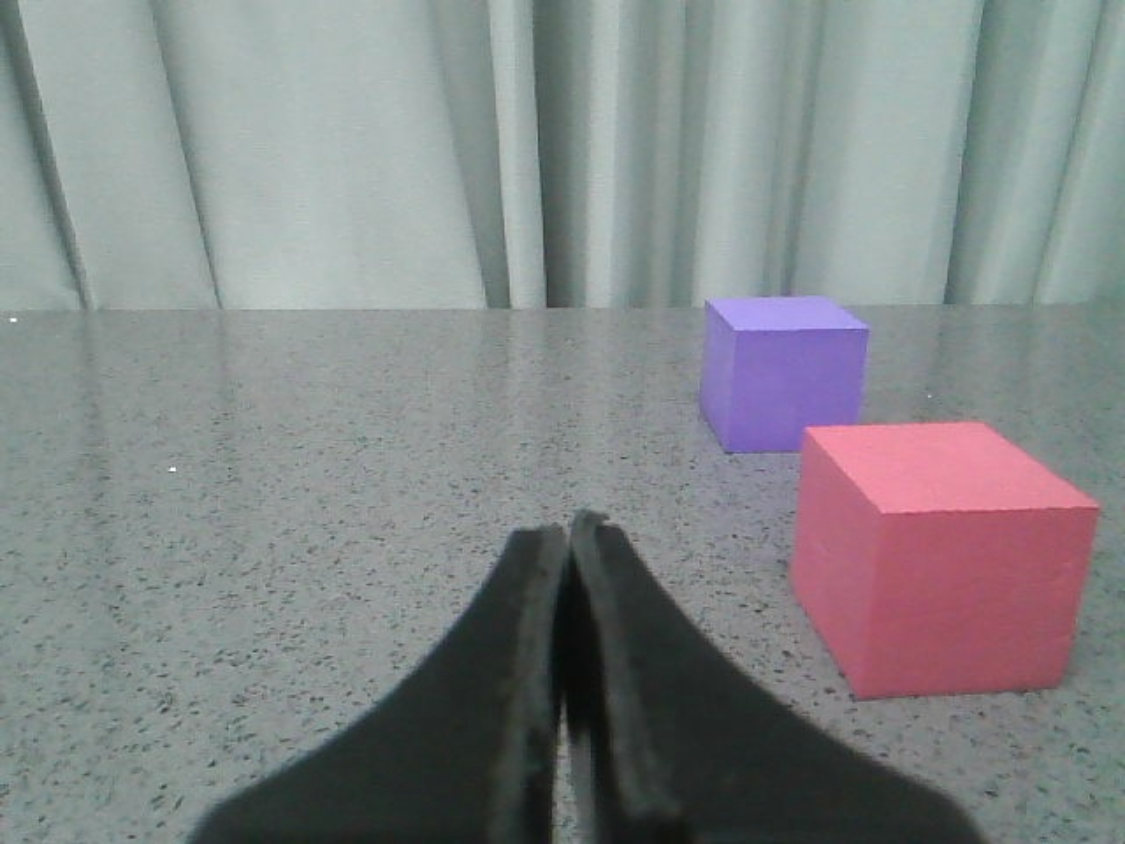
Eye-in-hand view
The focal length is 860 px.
The span of the pinkish-red foam cube from edge to edge is 8.6 cm.
Seen from the camera, the pinkish-red foam cube lies at a depth of 23.0 cm.
